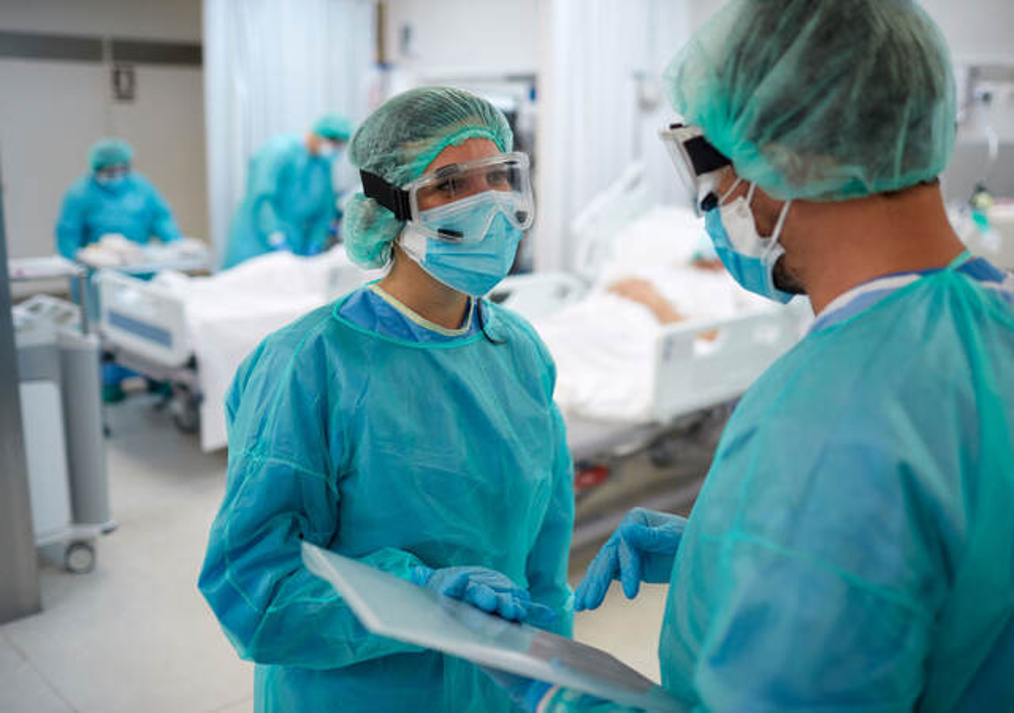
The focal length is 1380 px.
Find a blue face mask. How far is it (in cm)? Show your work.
Location: (747, 246)
Edges: (723, 197), (781, 303)
Size in pixels = sqrt((781 - 723)^2 + (303 - 197)^2) = 121 px
Physical size ≈ 11.1 cm
Distance = focal length * physical size / size in pixels = 1380 * 11.1 / 121 = 126.6 cm
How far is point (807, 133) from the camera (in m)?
1.178
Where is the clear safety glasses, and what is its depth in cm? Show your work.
Location: (460, 197)
Edges: (368, 197), (531, 192)
Size in pixels = sqrt((531 - 368)^2 + (197 - 192)^2) = 163 px
Physical size ≈ 19.1 cm
Distance = focal length * physical size / size in pixels = 1380 * 19.1 / 163 = 161.7 cm
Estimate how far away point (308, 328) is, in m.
1.553
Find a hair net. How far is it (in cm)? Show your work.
Location: (411, 156)
Edges: (344, 238), (463, 91)
Size in pixels = sqrt((463 - 344)^2 + (238 - 91)^2) = 189 px
Physical size ≈ 21.9 cm
Distance = focal length * physical size / size in pixels = 1380 * 21.9 / 189 = 159.9 cm
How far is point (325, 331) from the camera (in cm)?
154.2
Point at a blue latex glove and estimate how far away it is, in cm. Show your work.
Location: (485, 593)
Edges: (414, 568), (555, 617)
Size in pixels = sqrt((555 - 414)^2 + (617 - 568)^2) = 149 px
Physical size ≈ 15.0 cm
Distance = focal length * physical size / size in pixels = 1380 * 15.0 / 149 = 138.9 cm
